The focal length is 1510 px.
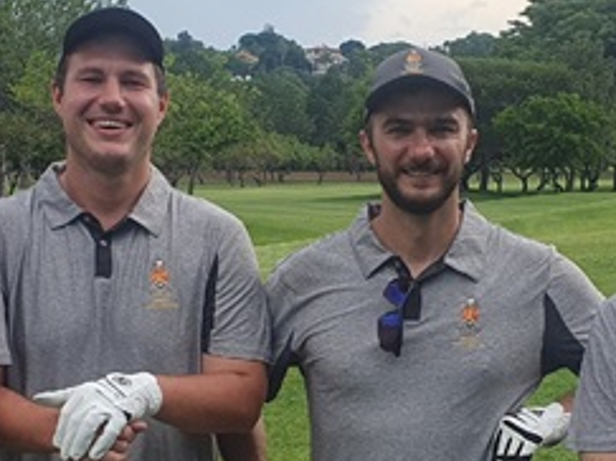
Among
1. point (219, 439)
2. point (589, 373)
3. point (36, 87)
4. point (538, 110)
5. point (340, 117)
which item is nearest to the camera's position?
point (589, 373)

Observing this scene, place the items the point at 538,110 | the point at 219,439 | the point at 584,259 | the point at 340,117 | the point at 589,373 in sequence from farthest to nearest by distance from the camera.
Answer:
the point at 340,117 → the point at 538,110 → the point at 584,259 → the point at 219,439 → the point at 589,373

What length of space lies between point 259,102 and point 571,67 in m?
18.6

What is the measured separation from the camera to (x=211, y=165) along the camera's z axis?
52.4 meters

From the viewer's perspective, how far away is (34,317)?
8.68 ft

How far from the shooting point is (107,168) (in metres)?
2.67

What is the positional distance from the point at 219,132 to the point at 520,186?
2057cm

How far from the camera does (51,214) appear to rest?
2.72 metres

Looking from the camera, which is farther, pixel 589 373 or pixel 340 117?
pixel 340 117

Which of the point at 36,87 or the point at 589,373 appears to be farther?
the point at 36,87

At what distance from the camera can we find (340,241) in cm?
284

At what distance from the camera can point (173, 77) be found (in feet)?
148

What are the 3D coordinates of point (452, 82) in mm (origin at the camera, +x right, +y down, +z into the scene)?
(262, -269, 2733)

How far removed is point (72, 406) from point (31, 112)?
3684 centimetres

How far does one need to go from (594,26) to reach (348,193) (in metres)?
25.6

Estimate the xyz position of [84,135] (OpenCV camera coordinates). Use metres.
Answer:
(-0.40, -0.17, 2.69)

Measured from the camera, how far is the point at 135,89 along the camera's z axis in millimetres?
2722

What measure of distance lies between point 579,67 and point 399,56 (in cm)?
6037

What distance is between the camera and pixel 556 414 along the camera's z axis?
2630 millimetres

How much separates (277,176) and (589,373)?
218ft

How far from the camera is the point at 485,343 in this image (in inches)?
105

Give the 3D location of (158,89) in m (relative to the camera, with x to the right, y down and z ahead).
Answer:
(-0.28, -0.26, 2.79)

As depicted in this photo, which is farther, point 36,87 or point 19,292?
point 36,87
